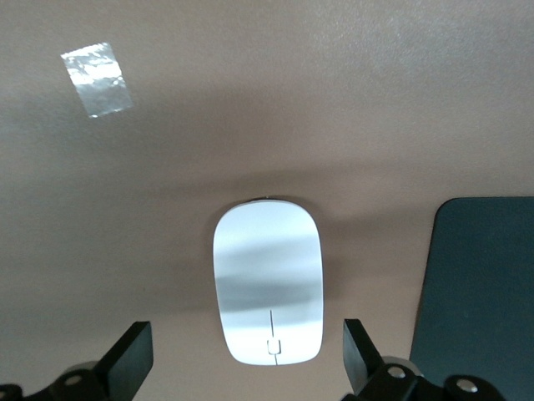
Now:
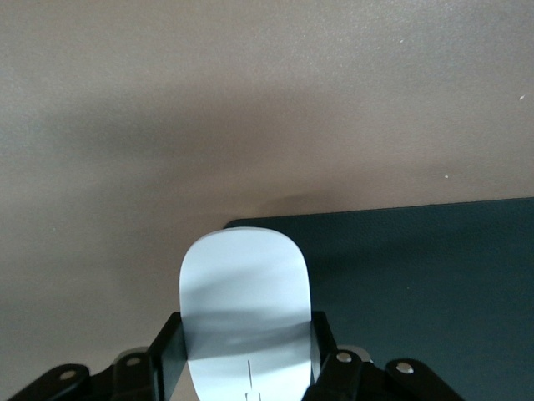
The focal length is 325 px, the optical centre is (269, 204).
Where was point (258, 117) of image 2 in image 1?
[511, 94]
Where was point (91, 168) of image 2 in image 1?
[326, 134]
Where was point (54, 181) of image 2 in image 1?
[283, 146]
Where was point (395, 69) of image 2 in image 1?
out of view
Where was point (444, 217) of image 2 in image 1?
out of view
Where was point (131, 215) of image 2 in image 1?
[352, 187]
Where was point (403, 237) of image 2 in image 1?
out of view
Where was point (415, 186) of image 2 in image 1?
out of view
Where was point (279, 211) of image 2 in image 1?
[500, 193]
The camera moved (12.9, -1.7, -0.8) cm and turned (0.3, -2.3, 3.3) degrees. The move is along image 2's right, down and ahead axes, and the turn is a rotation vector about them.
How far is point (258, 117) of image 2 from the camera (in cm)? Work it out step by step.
Match in image 1: (511, 94)
Lens distortion: small
With the camera's turn undone = (511, 94) rotated by (-0.3, 2.3, -3.3) degrees = (524, 78)
Disparity in x = 524 − 258 = 266 px
Pixels from centre = 524 − 269 = 255 px
Depth = (focal length × move right − pixels from centre × move ahead) / disparity = (325 × 12.9 − 255 × (-0.8)) / 266 = (4192.5 − (-204)) / 266 = 4396.5 / 266 = 16.5 cm
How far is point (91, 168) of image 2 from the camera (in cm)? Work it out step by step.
Match in image 1: (326, 134)
Lens distortion: small
With the camera's turn undone = (326, 134) rotated by (-0.3, 2.3, -3.3) degrees = (335, 132)
Disparity in x = 335 − 91 = 244 px
Pixels from centre = 335 − 269 = 66 px
Depth = (focal length × move right − pixels from centre × move ahead) / disparity = (325 × 12.9 − 66 × (-0.8)) / 244 = (4192.5 − (-52.8)) / 244 = 4245.3 / 244 = 17.4 cm
